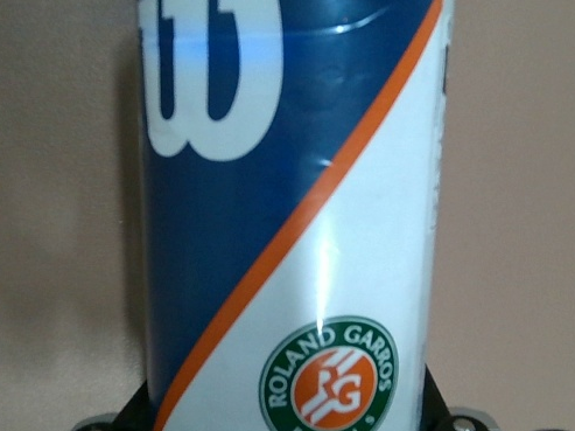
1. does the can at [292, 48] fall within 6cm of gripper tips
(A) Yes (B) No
(B)
